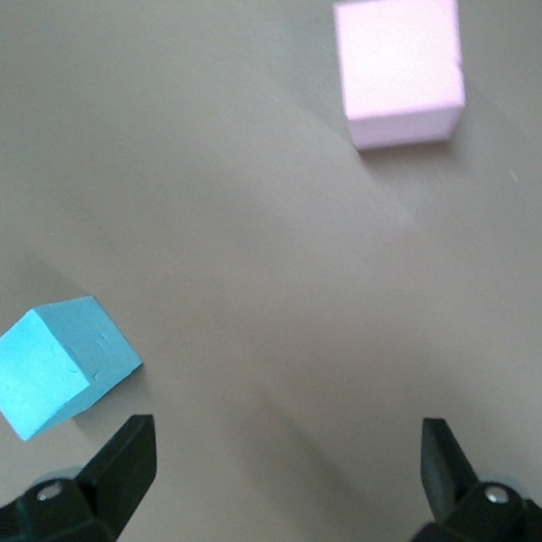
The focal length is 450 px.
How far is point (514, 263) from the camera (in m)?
0.286
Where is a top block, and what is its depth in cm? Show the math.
Location: (398, 39)
Edges: (341, 73), (460, 59)
Apparent size = √((460 − 341)² + (73 − 59)²) = 120 px
Real size ≈ 6.0 cm
Depth = focal length × real size ÷ apparent size = 450 × 6.0 ÷ 120 = 22.5 cm
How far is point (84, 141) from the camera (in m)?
0.332
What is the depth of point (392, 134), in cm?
27.2
